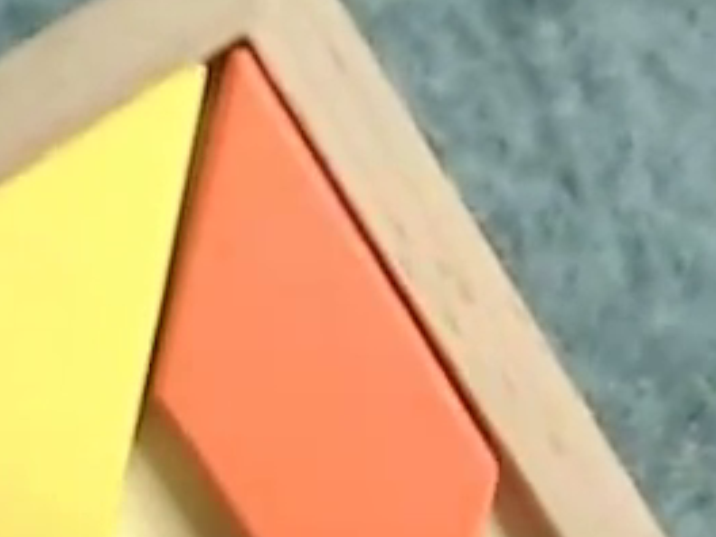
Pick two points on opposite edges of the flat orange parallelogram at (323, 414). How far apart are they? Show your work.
Real size ≈ 2.5 cm
Edges: (216, 481), (430, 348)
Apparent size = √((430 - 216)² + (481 - 348)²) = 252 px
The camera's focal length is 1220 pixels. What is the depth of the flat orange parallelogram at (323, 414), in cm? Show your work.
Distance from the camera = focal length · real size / apparent size = 1220 · 2.5 / 252 = 12.1 cm
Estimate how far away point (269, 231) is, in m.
0.118
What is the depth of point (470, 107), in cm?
12.9
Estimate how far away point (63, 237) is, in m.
0.115
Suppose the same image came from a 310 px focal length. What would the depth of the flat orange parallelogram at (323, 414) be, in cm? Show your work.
Distance from the camera = focal length · real size / apparent size = 310 · 2.5 / 252 = 3.1 cm
